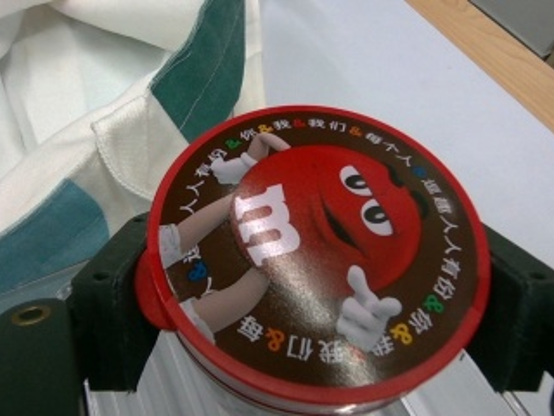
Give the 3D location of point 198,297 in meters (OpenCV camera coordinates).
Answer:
(-0.014, 0.016, 0.068)

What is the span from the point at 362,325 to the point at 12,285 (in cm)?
12.2

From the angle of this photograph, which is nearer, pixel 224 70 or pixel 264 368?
pixel 264 368

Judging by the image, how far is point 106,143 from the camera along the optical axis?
12.5 cm

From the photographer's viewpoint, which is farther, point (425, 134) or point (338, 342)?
point (425, 134)

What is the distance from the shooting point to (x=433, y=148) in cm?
26.4

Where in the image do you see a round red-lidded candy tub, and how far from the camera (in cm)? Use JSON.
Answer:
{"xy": [317, 260], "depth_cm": 7.3}

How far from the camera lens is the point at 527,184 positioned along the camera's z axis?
253mm

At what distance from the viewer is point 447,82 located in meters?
0.301

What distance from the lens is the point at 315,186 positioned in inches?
3.23

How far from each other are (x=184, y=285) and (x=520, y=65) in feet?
1.310

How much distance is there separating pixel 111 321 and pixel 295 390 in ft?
0.111

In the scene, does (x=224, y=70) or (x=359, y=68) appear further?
(x=359, y=68)

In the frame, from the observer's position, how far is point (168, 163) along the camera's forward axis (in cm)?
16.4

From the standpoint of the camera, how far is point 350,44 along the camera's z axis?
1.040 ft

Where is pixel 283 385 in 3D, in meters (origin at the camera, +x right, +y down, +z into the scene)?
(0.001, 0.029, 0.061)

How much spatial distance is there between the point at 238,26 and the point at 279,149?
150 millimetres

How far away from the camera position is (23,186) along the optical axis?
0.526 ft
